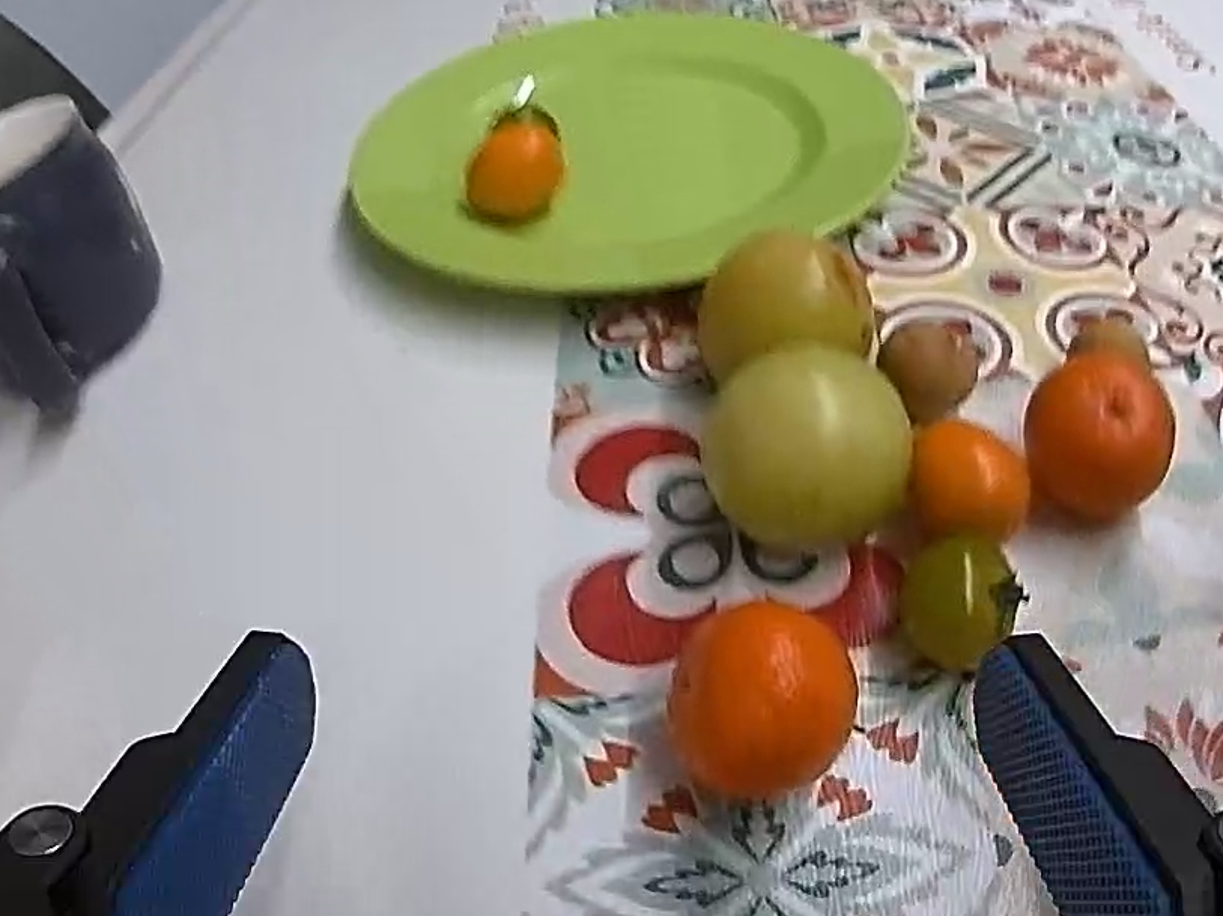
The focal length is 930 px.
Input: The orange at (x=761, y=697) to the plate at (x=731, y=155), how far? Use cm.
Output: Measured point to point, the orange at (x=761, y=697) and the plate at (x=731, y=155) are 24.8cm apart.
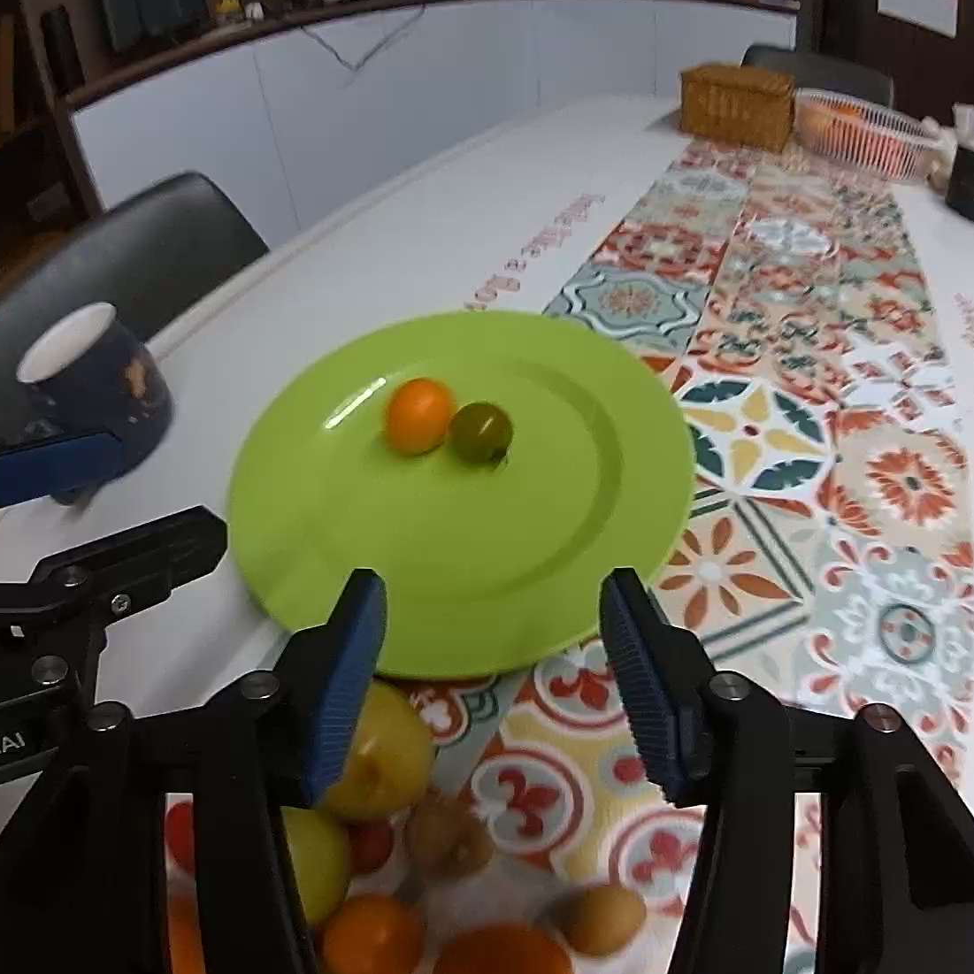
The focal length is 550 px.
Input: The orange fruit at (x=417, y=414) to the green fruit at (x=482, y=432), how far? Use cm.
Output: Measured point to point, the orange fruit at (x=417, y=414) and the green fruit at (x=482, y=432) are 3.4cm apart.
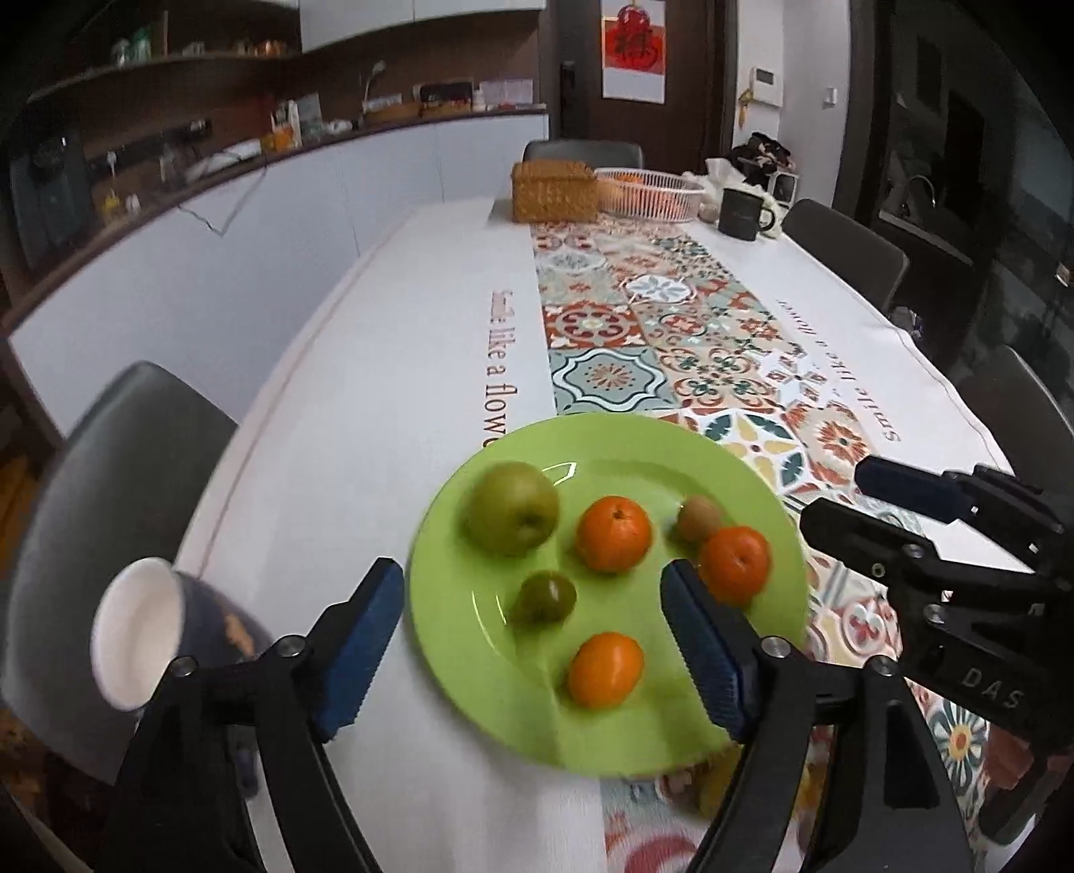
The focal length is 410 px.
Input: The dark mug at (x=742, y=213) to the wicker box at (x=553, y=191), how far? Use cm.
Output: Measured point to point, the dark mug at (x=742, y=213) and the wicker box at (x=553, y=191) are 37.1cm apart.
